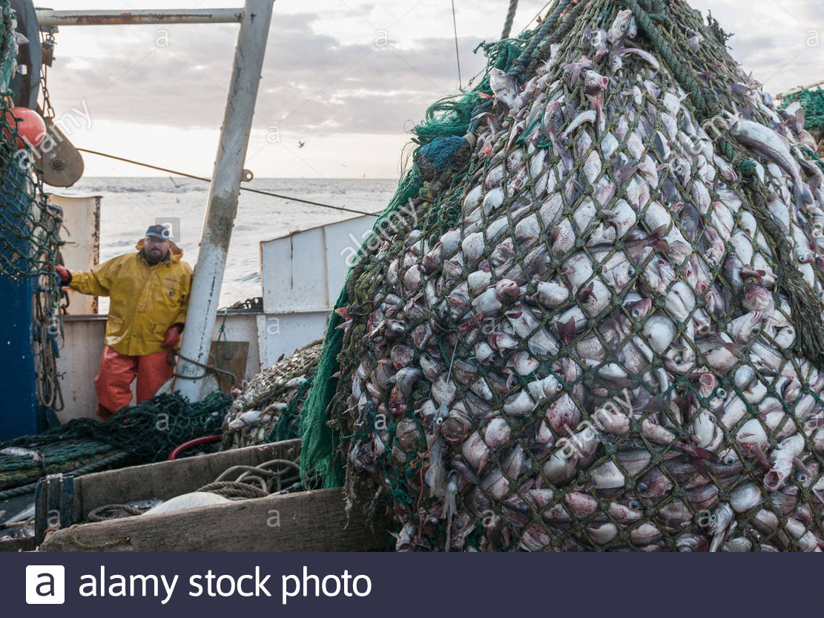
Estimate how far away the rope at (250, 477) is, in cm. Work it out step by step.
Edge pixels: (200, 490), (299, 473)
Actual size ~ 40.0 cm
Size in pixels = sqrt((299 - 200)**2 + (490 - 473)**2) = 100 px
Focal length ~ 720 px
Depth = focal length * actual size / size in pixels = 720 * 40.0 / 100 = 288.0 cm
